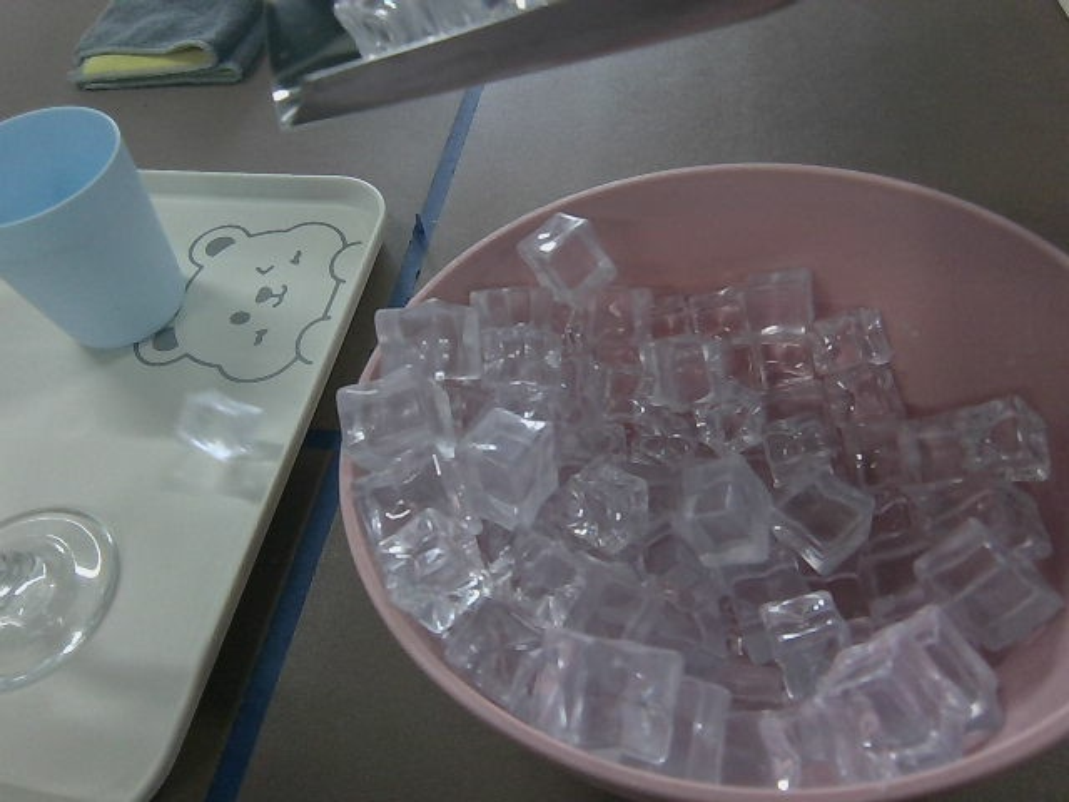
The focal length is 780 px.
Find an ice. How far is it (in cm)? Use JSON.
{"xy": [395, 416], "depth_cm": 21.0}
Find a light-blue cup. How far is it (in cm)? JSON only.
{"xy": [87, 254], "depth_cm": 31.5}
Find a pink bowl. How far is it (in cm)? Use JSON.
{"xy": [971, 291], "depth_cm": 24.5}
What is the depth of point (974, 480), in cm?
22.9
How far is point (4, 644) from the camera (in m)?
0.279
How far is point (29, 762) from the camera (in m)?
0.257
